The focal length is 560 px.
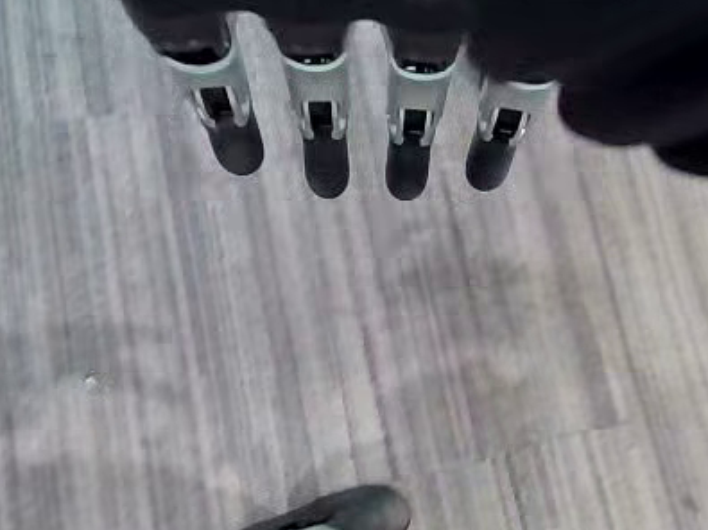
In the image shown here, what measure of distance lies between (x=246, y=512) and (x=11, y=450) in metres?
0.239

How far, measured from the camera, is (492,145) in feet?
0.621

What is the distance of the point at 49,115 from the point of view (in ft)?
2.176

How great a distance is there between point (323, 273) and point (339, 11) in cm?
55.9

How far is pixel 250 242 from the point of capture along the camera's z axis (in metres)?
0.643

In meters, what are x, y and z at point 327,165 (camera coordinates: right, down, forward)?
(-0.008, -0.032, 0.186)

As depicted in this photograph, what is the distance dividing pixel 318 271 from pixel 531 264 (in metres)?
0.259

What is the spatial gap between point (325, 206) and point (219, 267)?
0.140m

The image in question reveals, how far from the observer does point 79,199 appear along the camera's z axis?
0.635 m

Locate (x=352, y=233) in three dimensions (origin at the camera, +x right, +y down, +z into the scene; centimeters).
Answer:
(-0.1, -3.5, 64.9)

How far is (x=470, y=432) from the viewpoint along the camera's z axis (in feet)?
1.956

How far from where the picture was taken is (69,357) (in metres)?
0.585

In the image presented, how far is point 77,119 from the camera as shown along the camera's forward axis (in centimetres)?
66.5

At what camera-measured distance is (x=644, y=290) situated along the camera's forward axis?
0.675 m

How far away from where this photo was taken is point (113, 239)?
629mm

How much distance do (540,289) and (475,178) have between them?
1.603 ft

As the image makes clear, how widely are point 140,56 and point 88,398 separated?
1.333 feet

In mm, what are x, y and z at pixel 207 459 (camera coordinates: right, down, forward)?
(-152, 203, 569)
